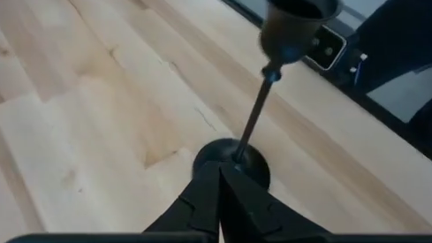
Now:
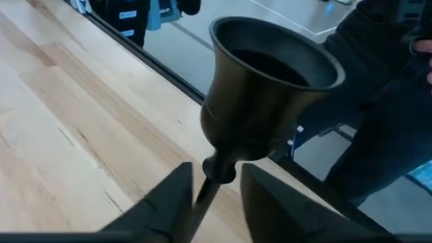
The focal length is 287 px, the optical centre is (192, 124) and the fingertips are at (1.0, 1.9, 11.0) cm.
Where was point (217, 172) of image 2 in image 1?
[269, 76]
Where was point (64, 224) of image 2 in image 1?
[168, 126]
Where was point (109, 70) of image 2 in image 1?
[190, 8]
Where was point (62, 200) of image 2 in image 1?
[164, 109]
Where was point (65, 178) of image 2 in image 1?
[166, 96]
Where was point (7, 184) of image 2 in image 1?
[128, 98]
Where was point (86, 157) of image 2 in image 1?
[180, 82]
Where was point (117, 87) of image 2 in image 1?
[198, 23]
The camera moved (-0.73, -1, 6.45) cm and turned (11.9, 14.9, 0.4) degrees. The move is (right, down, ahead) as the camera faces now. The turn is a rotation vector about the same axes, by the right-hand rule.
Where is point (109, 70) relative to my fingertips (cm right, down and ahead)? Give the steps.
Same point in image 1: (190, 8)
Lens distortion: small
Without the rotation = (190, 8) rotated by (-11.9, -14.9, -0.4) degrees = (115, 71)
Parallax in x = 115 − 109 = 6 px, too small to triangulate
Depth ≈ 33.9 cm
Right of the camera ≈ -9.9 cm
Down from the camera ≈ -6.5 cm
Offset = (right, down, depth) − fingertips = (-9.9, -6.5, 33.9) − (1.0, 1.9, 11.0) = (-10.9, -8.4, 22.9) cm
Between the fingers? no
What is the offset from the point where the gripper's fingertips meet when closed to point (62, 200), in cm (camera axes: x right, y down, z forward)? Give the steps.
Same point in image 1: (164, 109)
Lens distortion: small
Without the rotation = (164, 109) rotated by (-11.9, -14.9, -0.4) degrees = (84, 171)
Parallax in y = 171 − 200 = -29 px
Pixels from centre = 171 − 124 = 47 px
Depth = (focal length × move down − pixels from centre × move ahead) / parallax = (287 × (-1) − 47 × 6.45) / (-29) = (-287 − 303.15) / (-29) = -590.15 / (-29) = 20.3 cm
Right of the camera = (x − centre x) × depth / focal length = (62 − 192) × 20.3 / 287 = -9.2 cm
Down from the camera = (y − centre y) × depth / focal length = (200 − 124) × 20.3 / 287 = 5.4 cm
Offset = (right, down, depth) − fingertips = (-9.2, 5.4, 20.3) − (1.0, 1.9, 11.0) = (-10.2, 3.5, 9.3) cm
Between the fingers? no
